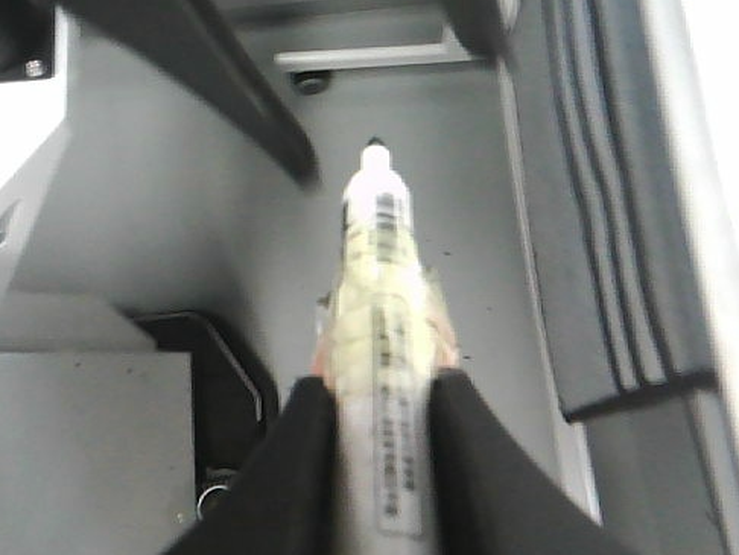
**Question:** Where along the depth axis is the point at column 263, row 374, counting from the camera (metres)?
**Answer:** 1.123 meters from the camera.

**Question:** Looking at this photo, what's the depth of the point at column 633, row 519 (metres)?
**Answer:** 1.070 meters.

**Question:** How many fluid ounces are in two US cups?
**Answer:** Two US cups hold 16 US fluid ounces.

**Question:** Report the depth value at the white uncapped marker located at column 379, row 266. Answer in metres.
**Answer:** The white uncapped marker located at column 379, row 266 sits about 0.129 meters away.

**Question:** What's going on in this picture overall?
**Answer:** Dark gripper fingers are holding a white, pen-like object with a dark tip and a yellowish band around its middle. Behind it is a plain grey surface, with a dark bar and a pale grey boxy shape to the left. A grey padded-looking strip with dark stripes runs down the right side.

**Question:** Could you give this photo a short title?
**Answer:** Marker held in a gripper

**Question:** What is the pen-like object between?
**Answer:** It is between the two dark fingers of the gripper.

